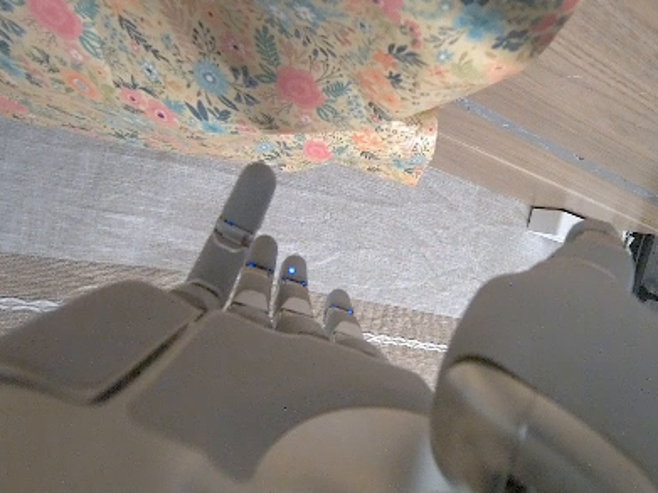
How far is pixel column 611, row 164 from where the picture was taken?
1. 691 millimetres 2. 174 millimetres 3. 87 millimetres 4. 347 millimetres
4. 347 millimetres
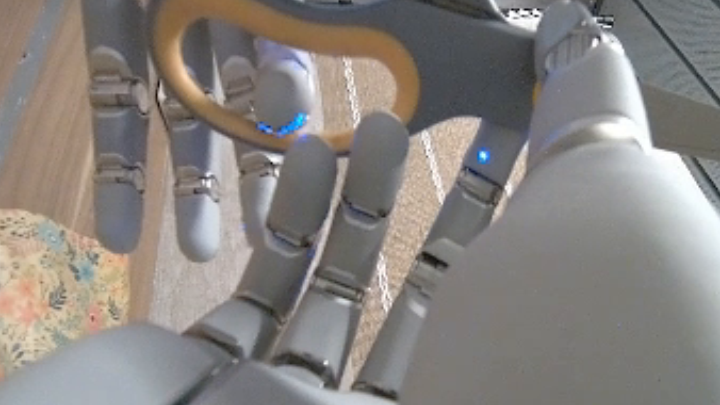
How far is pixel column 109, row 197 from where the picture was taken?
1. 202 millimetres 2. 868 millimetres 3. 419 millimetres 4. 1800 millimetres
1. 202 millimetres
